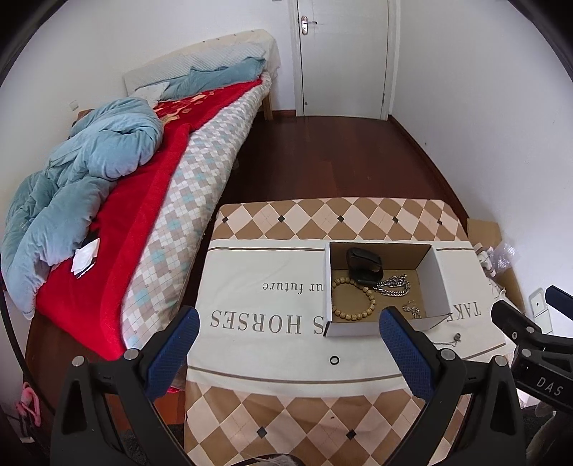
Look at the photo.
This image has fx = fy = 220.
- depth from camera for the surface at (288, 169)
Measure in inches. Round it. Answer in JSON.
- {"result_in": 53}
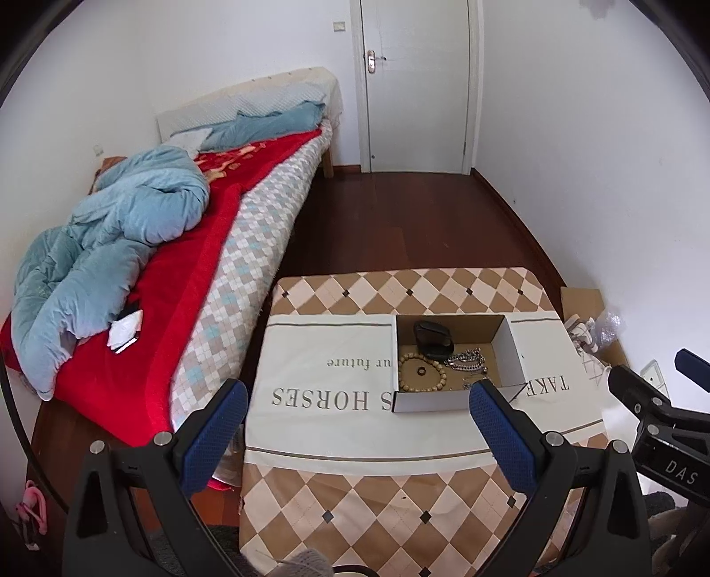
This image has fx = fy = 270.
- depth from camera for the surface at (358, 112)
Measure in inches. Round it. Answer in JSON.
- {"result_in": 68}
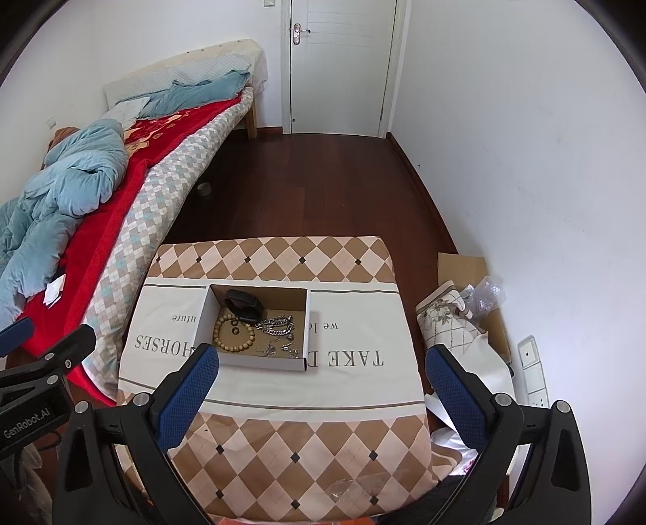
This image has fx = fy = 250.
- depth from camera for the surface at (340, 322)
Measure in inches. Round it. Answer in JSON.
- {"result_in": 18}
